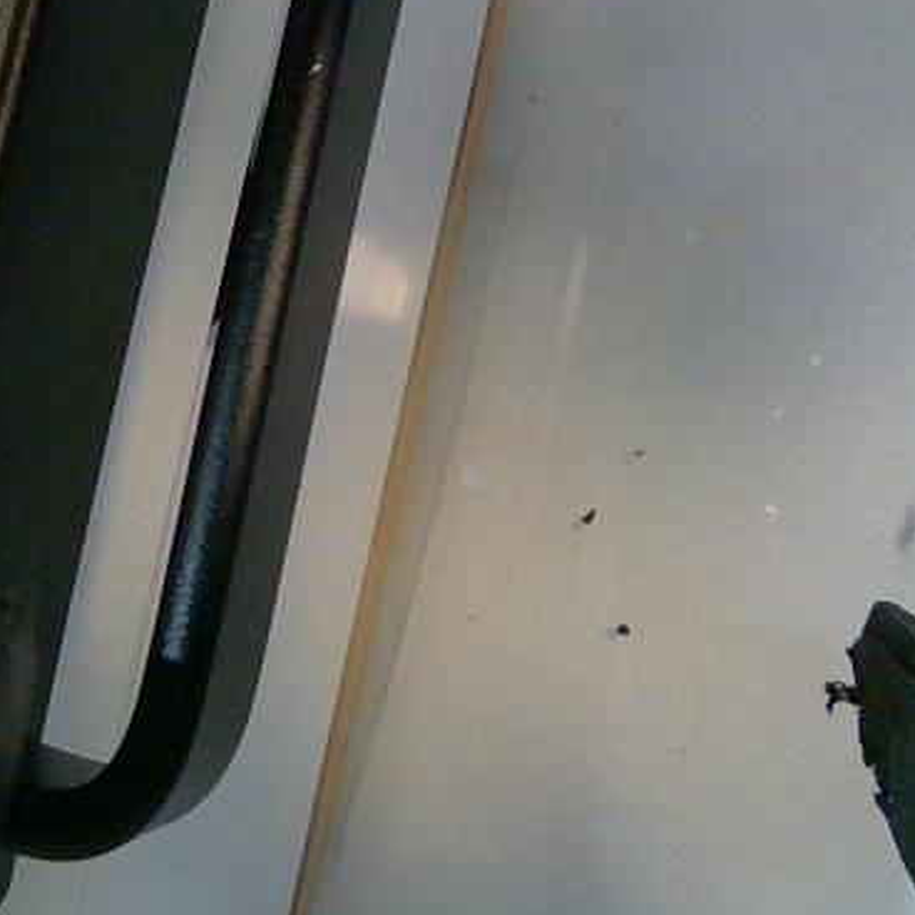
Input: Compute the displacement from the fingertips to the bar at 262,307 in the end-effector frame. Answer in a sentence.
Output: The end effector reaches the bar at 262,307 with its fingertips after moving 17 mm left, 32 mm up and 8 mm forward.
